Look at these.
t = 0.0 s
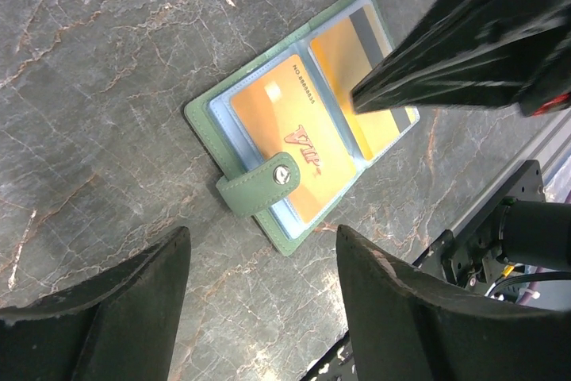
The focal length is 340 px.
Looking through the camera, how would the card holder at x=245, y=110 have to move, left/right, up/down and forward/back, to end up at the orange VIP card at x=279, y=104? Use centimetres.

right by 1.8 cm, up by 0.6 cm and forward by 1.1 cm

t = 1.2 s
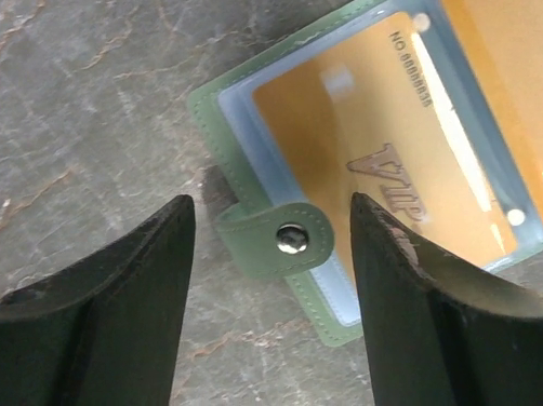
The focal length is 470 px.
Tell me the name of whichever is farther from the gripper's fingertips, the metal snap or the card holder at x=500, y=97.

the card holder

